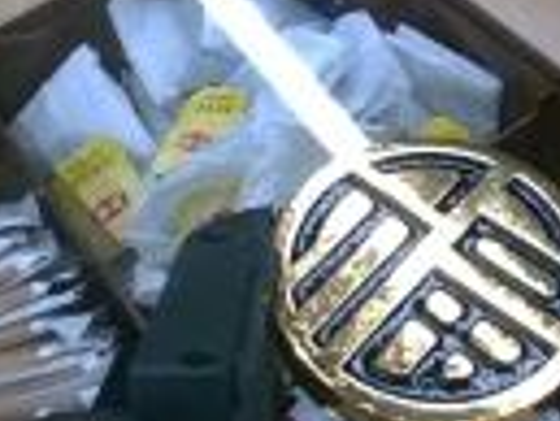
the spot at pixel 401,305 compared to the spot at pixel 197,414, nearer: The spot at pixel 197,414.
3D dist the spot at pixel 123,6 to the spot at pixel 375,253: 22.8 centimetres.
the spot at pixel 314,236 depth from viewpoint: 9.8 centimetres.
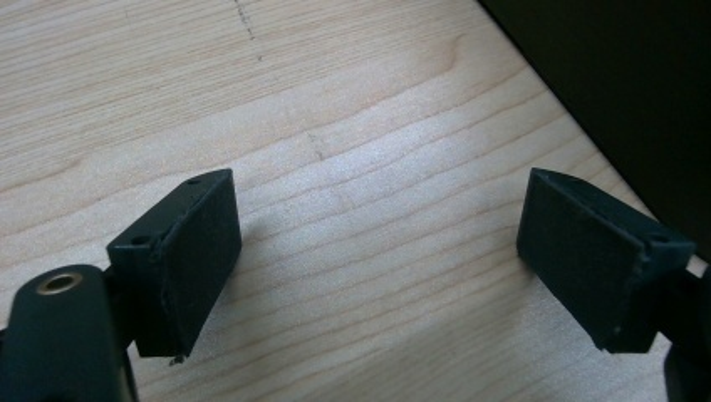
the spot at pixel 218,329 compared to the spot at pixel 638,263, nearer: The spot at pixel 638,263.
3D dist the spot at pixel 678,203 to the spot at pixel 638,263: 5.5 centimetres.
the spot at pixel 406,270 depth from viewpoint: 9.8 centimetres.
